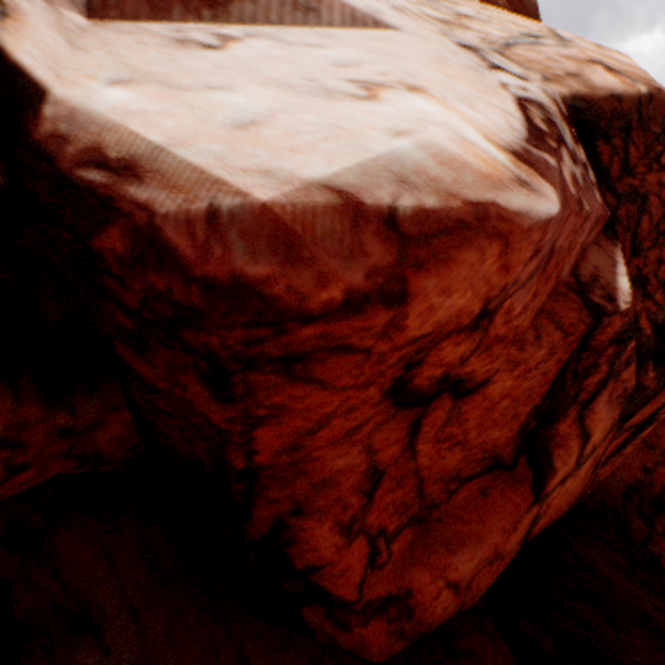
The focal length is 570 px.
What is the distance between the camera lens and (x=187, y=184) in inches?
164

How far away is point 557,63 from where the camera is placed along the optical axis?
9579 mm

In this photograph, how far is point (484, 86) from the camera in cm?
701

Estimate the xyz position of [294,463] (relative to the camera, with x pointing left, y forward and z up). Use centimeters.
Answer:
(35, 536, -123)

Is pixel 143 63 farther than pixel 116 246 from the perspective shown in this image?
Yes

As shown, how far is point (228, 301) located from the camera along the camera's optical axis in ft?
12.7

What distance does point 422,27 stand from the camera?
28.4 feet

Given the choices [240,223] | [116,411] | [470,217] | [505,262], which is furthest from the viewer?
[116,411]

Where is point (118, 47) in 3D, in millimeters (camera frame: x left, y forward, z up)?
(2165, 5982, 2910)

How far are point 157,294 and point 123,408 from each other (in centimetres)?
196

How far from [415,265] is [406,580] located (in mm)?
4349

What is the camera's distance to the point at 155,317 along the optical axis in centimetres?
436

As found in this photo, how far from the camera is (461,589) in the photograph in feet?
24.3

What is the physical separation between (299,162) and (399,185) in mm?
775

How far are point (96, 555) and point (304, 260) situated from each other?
388 cm

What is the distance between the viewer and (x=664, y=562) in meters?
13.4

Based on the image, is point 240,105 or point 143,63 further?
point 143,63

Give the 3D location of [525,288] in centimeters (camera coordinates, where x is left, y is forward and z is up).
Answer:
(-190, 548, 43)

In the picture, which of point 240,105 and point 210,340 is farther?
point 240,105

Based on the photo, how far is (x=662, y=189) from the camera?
30.6ft

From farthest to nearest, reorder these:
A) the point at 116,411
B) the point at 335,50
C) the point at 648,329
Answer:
the point at 648,329
the point at 335,50
the point at 116,411

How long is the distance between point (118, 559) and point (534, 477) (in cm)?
531

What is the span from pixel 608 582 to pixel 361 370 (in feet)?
28.7
